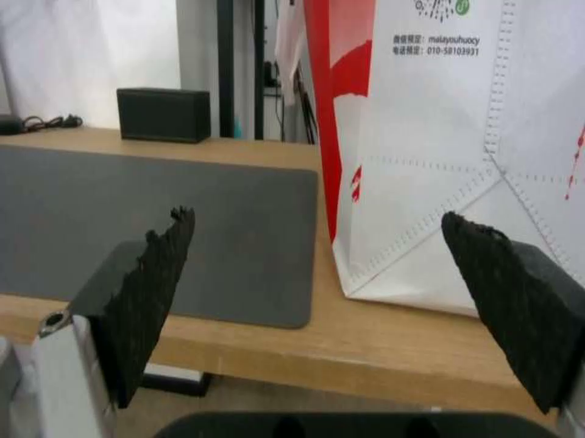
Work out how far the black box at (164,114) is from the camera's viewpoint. 0.742 m.
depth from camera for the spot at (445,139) 0.223 m.
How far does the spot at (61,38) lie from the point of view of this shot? 0.836 m.
